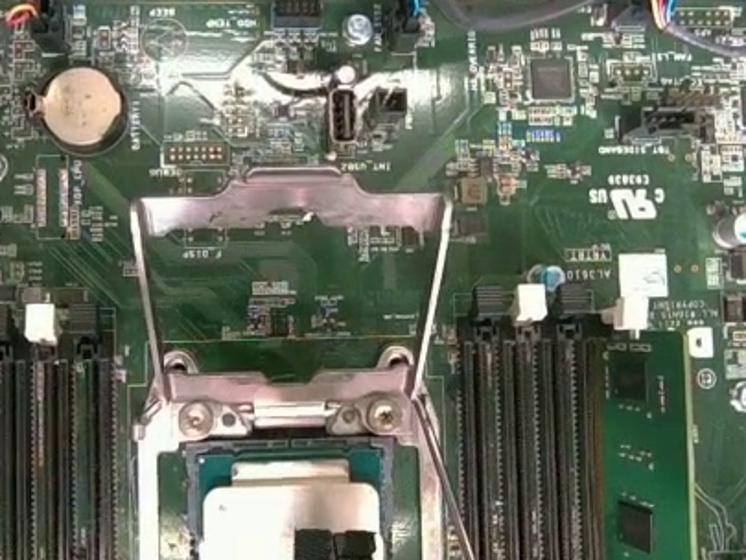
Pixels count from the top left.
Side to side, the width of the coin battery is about 2.3 cm.
